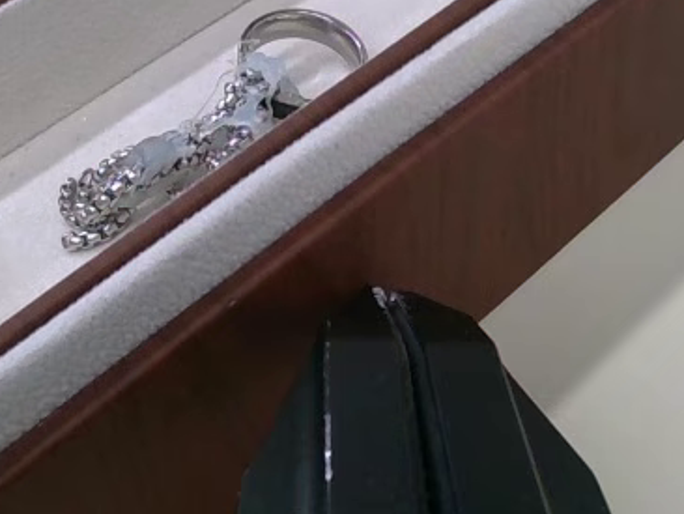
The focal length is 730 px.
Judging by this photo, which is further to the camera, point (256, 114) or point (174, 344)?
point (256, 114)

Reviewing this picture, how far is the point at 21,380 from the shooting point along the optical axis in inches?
2.80

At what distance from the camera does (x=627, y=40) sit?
10.8 centimetres

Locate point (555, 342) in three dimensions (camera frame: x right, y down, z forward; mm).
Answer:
(37, 15, 127)

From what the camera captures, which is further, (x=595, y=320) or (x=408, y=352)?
(x=595, y=320)

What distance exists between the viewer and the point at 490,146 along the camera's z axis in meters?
0.100

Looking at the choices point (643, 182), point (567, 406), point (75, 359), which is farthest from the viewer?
point (643, 182)

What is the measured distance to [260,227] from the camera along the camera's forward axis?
0.080 metres

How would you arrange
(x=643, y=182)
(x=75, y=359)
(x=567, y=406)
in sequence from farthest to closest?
(x=643, y=182) > (x=567, y=406) > (x=75, y=359)

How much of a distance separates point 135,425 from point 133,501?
14 mm

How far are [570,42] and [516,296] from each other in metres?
0.050

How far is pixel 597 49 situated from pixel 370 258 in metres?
0.045

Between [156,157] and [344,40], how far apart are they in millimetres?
48

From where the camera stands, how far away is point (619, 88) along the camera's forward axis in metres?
0.115

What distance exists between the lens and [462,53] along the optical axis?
90 millimetres

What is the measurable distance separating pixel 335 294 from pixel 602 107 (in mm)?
55

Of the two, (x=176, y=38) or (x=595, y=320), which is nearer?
(x=595, y=320)

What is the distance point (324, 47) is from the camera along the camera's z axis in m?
0.159

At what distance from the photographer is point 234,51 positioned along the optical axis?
0.520 feet

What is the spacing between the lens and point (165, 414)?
0.269 ft

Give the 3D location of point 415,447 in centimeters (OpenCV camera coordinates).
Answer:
(0.6, 1.7, 6.4)

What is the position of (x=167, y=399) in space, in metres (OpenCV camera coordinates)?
(-0.020, 0.016, 0.081)

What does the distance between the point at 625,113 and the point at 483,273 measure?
36mm
